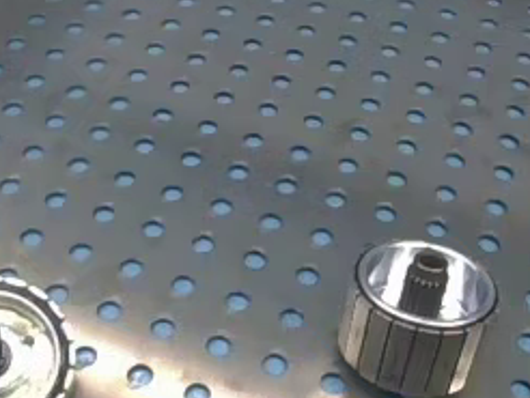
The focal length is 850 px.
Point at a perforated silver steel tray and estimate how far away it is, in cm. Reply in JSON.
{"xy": [250, 69], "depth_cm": 31.2}
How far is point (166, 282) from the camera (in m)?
0.250
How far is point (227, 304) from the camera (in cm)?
24.7
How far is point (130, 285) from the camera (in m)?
0.249
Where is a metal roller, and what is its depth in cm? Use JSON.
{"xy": [419, 306], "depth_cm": 21.4}
